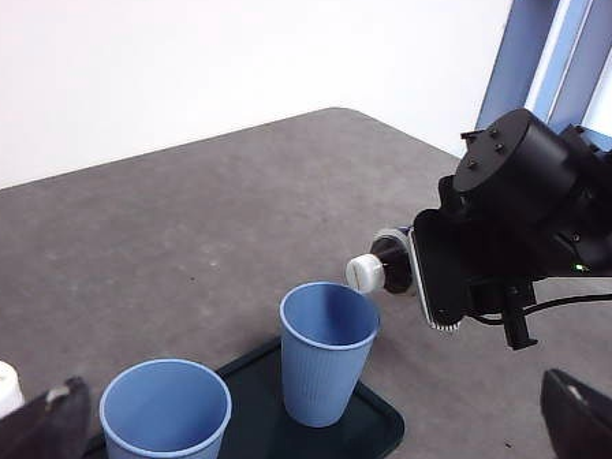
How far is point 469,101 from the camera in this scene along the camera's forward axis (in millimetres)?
1737

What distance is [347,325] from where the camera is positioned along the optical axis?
549mm

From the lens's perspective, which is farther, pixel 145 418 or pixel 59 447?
pixel 145 418

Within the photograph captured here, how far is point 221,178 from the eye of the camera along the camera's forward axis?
36.49 inches

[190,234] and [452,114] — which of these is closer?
[190,234]

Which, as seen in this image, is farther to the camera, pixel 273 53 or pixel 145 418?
pixel 273 53

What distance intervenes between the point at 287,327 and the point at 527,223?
201mm

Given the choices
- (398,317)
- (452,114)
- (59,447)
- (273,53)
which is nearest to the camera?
(59,447)

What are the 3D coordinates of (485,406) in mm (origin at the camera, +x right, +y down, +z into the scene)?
(176, 174, 603)

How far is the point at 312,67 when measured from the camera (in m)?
1.155

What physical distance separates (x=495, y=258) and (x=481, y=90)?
142.9 centimetres

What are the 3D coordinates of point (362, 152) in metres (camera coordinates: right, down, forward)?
(0.099, -0.135, 1.086)

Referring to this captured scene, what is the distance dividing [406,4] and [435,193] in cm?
50.4

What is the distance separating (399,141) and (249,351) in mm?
639

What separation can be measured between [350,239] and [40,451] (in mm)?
736

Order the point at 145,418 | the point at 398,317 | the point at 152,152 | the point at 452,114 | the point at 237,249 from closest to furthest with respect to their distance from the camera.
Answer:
the point at 145,418, the point at 398,317, the point at 237,249, the point at 152,152, the point at 452,114

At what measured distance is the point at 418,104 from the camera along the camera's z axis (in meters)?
1.520

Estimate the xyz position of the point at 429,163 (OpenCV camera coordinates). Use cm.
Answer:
(21.7, -11.6, 108.6)

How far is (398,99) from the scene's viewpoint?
1436 millimetres

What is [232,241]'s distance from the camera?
79.1 centimetres

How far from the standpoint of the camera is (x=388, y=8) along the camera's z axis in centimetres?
125.0

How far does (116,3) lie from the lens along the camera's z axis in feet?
2.650

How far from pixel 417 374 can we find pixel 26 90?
1.883 ft
